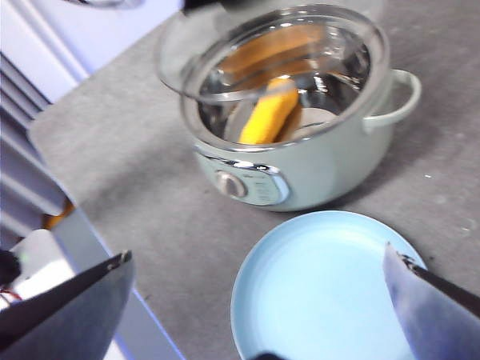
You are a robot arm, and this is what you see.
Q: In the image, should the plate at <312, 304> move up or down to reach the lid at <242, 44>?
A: Up.
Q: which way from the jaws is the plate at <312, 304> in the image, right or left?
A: Right.
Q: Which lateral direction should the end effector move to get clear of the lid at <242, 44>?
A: Right.
